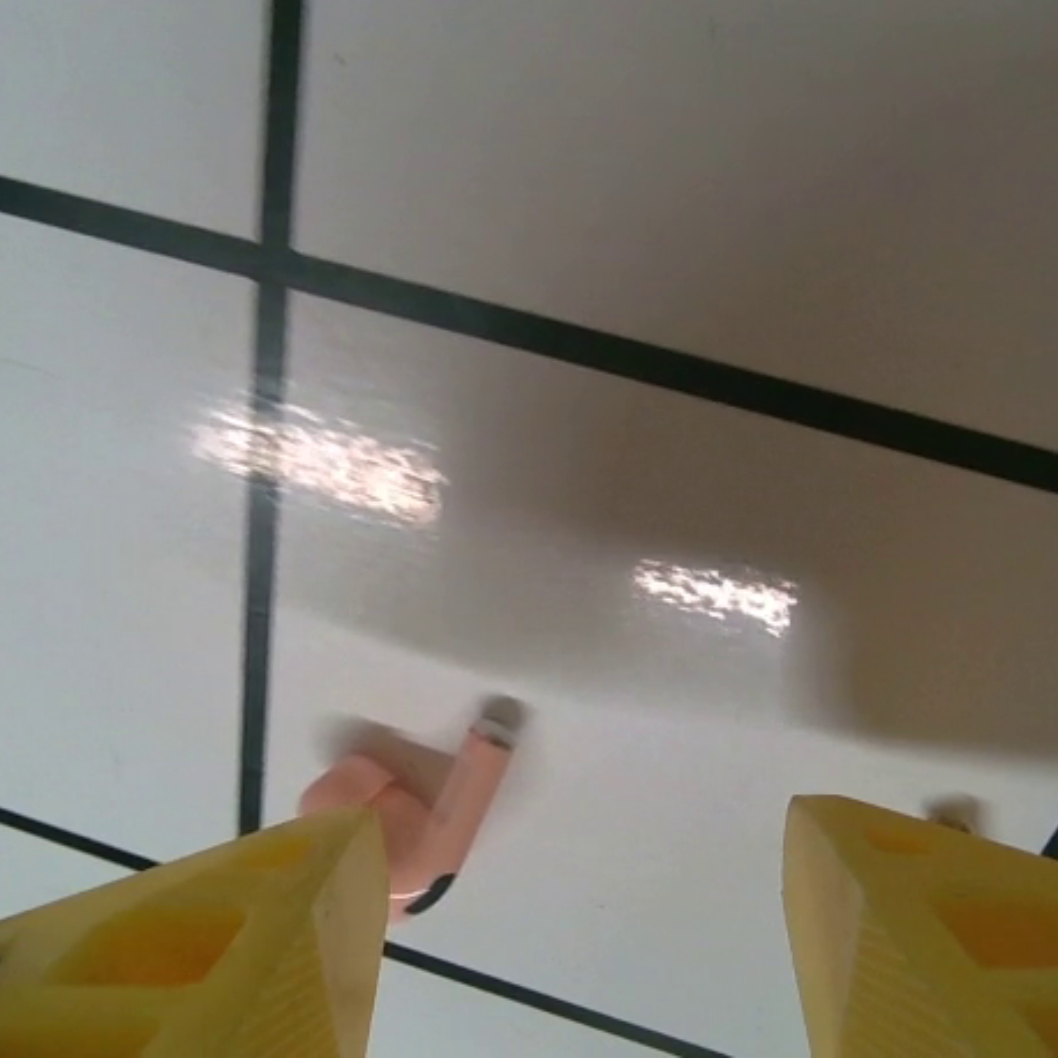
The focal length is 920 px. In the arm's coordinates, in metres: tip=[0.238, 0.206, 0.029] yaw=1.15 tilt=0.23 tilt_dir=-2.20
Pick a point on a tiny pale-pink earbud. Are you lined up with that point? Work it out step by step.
Tiny pale-pink earbud: pixel (465, 798)
Going straight down, the gripper lands at: (615, 733)
Offset right in the image: about -0.017 m
Offset up in the image: about -0.006 m
Image right, in the arm's axes = (cos(yaw), sin(yaw)) = (cos(1.15), sin(1.15)) = (0.408, 0.913)
Image up, in the arm's axes = (-sin(yaw), cos(yaw)) = (-0.913, 0.408)
Move = offset right * image right + offset up * image up = -0.017 * (0.408, 0.913) + (-0.006) * (-0.913, 0.408) = (-0.001, -0.018) m
New position = tip + move = (0.238, 0.206) + (-0.001, -0.018) = (0.237, 0.188) m
Length of the move = sqrt((-0.001)^2 + (-0.018)^2) = 0.018 m
Lined up (within 0.02 m)? 0.018 < 0.02, so yes
